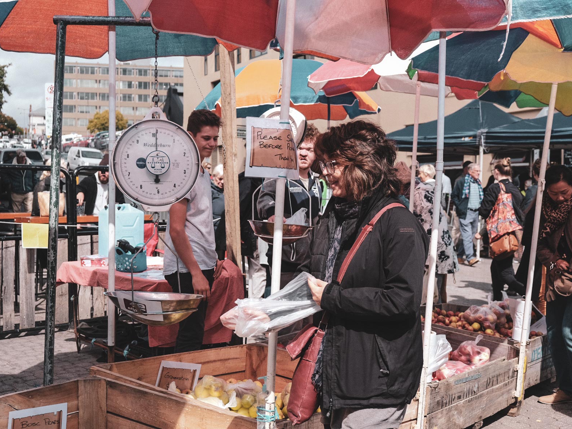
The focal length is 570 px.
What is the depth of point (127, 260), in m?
4.660
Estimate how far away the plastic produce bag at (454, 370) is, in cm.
421.1
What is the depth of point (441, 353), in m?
3.846
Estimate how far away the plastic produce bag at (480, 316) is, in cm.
516.4
